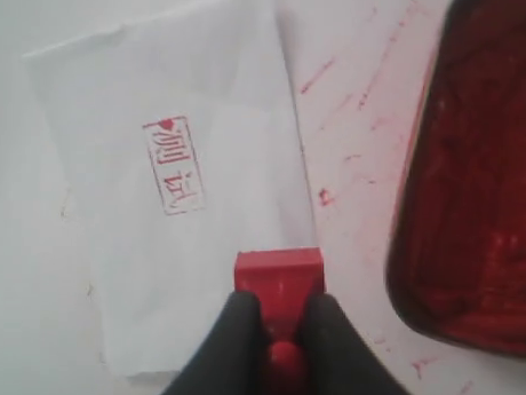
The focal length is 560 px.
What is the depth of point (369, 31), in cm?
20.2
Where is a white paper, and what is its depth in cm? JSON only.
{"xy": [180, 194], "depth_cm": 23.4}
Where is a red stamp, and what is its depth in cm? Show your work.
Pixel: (172, 153)
Edge pixels: (164, 119), (186, 211)
Apparent size = √((186 − 164)² + (211 − 119)²) = 95 px
Physical size ≈ 3.9 cm
Depth = focal length × physical size / apparent size = 560 × 3.9 / 95 = 23.0 cm
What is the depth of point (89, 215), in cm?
24.8
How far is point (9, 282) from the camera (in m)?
0.267
